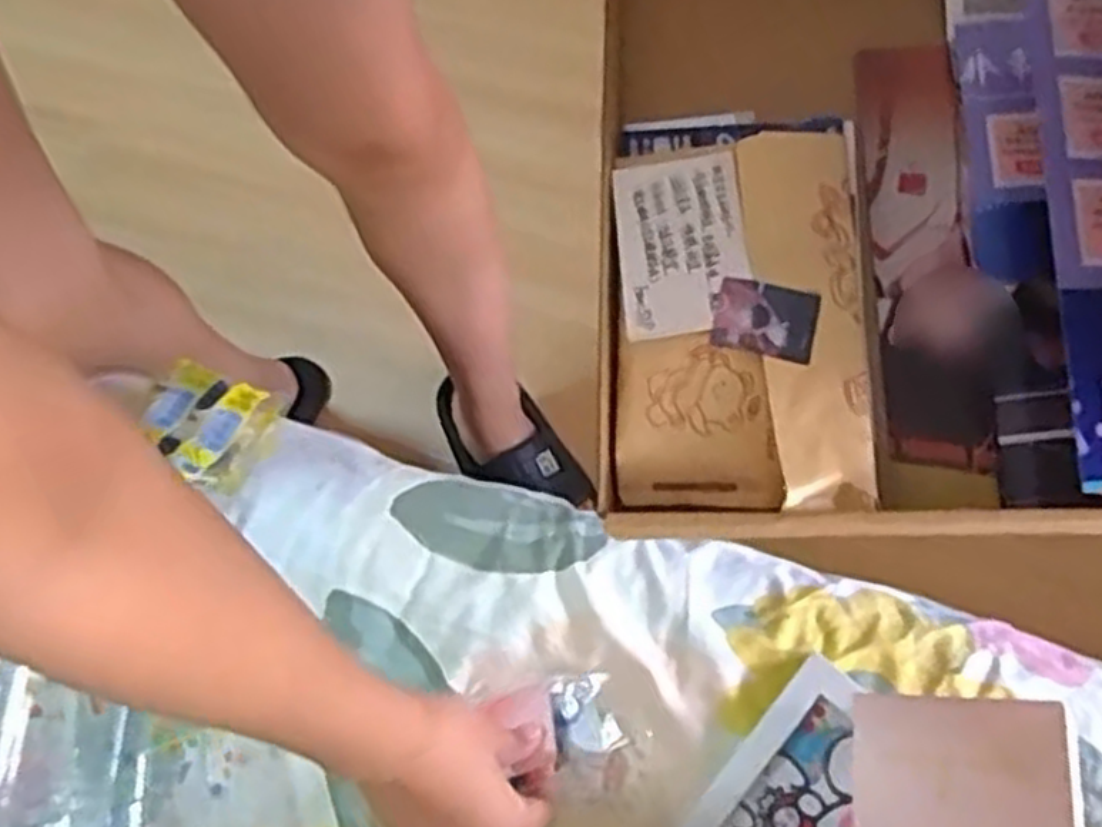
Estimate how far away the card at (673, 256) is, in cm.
41.1
